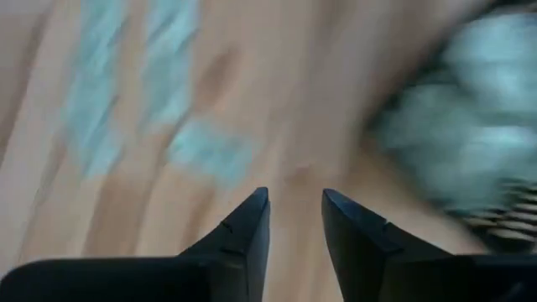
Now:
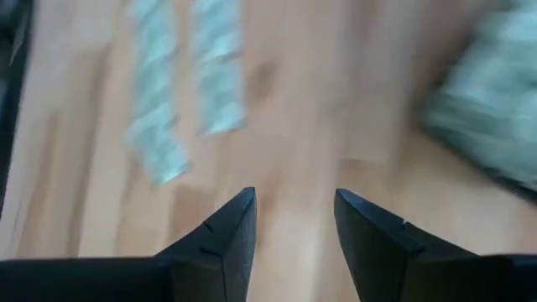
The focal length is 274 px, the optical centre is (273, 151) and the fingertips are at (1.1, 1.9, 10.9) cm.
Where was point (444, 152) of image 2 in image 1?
[388, 172]
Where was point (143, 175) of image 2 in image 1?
[69, 160]
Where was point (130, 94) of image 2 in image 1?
[68, 69]
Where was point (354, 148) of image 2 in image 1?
[301, 155]
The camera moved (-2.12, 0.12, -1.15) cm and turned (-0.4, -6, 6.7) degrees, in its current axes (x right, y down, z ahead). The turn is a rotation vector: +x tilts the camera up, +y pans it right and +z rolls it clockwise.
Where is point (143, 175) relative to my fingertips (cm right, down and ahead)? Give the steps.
Same point in image 1: (69, 160)
Lens distortion: small
With the camera's turn undone = (69, 160) rotated by (0.4, 6, -6.7) degrees = (113, 178)
Disparity in x = 113 - 143 = -30 px
Pixels from centre = 113 - 273 = -160 px
Depth = (focal length × move right - pixels from centre × move ahead) / disparity = (274 × (-2.12) - (-160) × (-1.15)) / (-30) = (-580.88 - 184) / (-30) = -764.88 / (-30) = 25.5 cm
Right of the camera = (x - centre x) × depth / focal length = (143 - 273) × 25.5 / 274 = -12.1 cm
Down from the camera = (y - centre y) × depth / focal length = (175 - 151) × 25.5 / 274 = 2.2 cm
From the fingertips = (right, down, depth) - fingertips = (-12.1, 2.2, 25.5) - (1.1, 1.9, 10.9) = (-13.2, 0.3, 14.6) cm
If I closed now, would that point be between the fingertips? no
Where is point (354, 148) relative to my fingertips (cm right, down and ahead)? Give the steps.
Same point in image 1: (301, 155)
Lens distortion: small
With the camera's turn undone = (301, 155) rotated by (0.4, 6, -6.7) degrees = (331, 148)
Disparity in x = 331 - 354 = -23 px
Pixels from centre = 331 - 273 = 58 px
Depth = (focal length × move right - pixels from centre × move ahead) / disparity = (274 × (-2.12) - 58 × (-1.15)) / (-23) = (-580.88 - (-66.7)) / (-23) = -514.18 / (-23) = 22.4 cm
Right of the camera = (x - centre x) × depth / focal length = (354 - 273) × 22.4 / 274 = 6.6 cm
Down from the camera = (y - centre y) × depth / focal length = (148 - 151) × 22.4 / 274 = -0.2 cm
From the fingertips = (right, down, depth) - fingertips = (6.6, -0.2, 22.4) - (1.1, 1.9, 10.9) = (5.5, -2.1, 11.5) cm
If I closed now, would that point be between the fingertips? no
